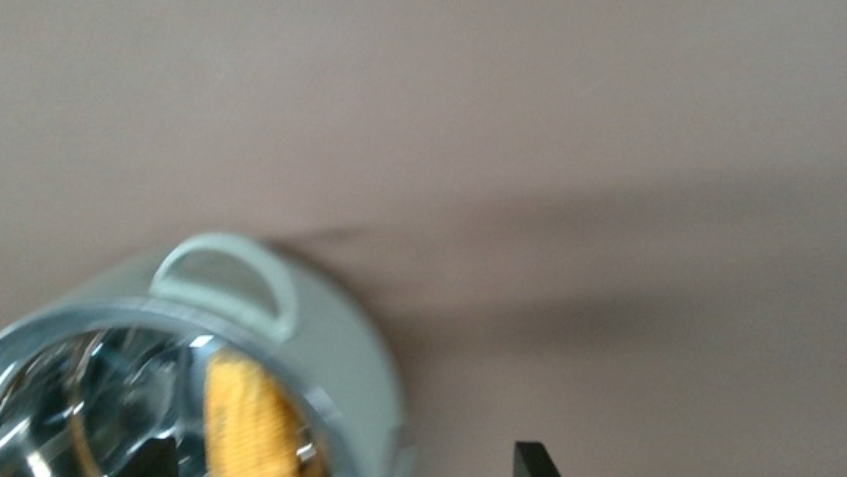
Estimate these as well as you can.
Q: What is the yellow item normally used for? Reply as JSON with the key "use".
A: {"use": "eating as food"}
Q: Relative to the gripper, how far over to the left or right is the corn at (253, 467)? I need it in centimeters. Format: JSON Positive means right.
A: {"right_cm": -6.7}
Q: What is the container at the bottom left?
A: A pale green pot
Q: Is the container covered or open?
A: It is open, with its shiny inside showing.
